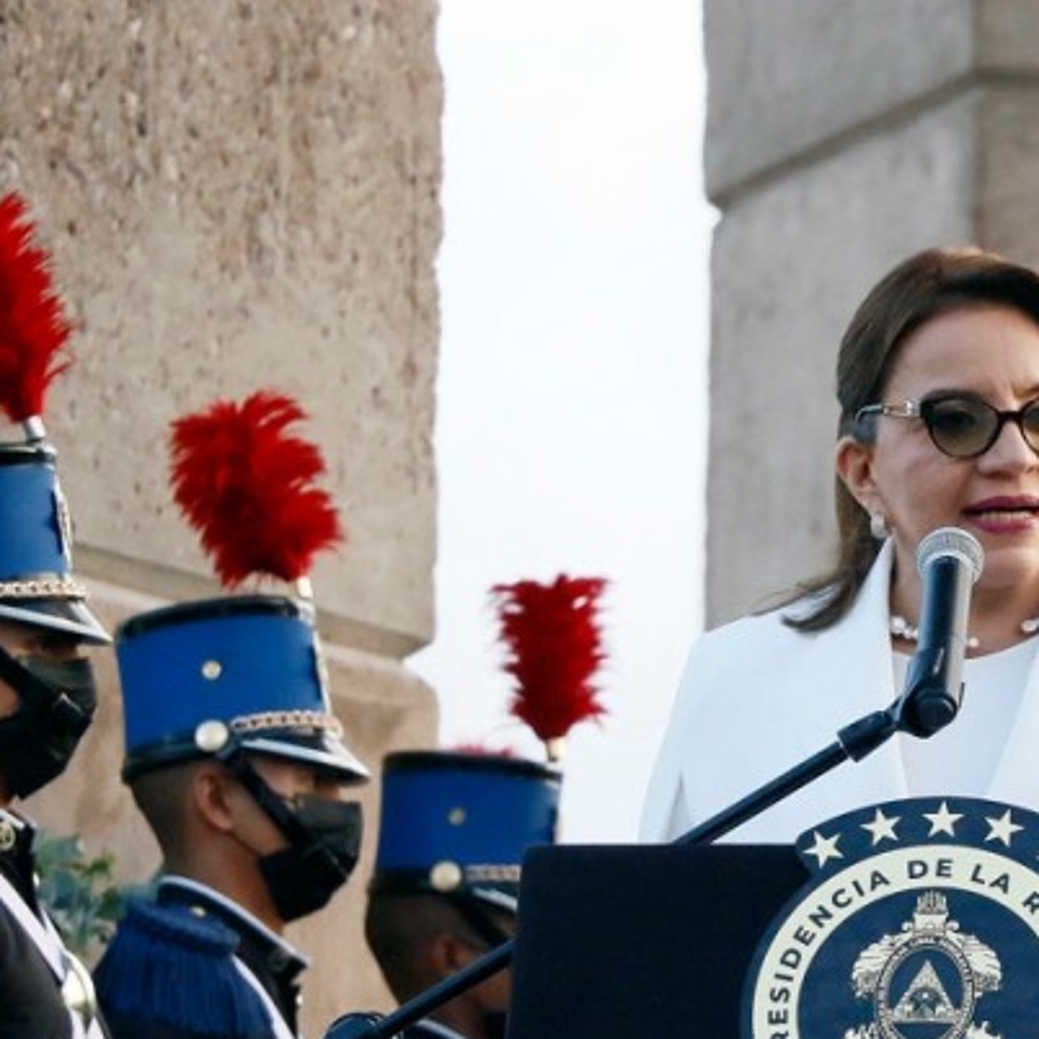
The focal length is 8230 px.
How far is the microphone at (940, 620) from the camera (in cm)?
707.8
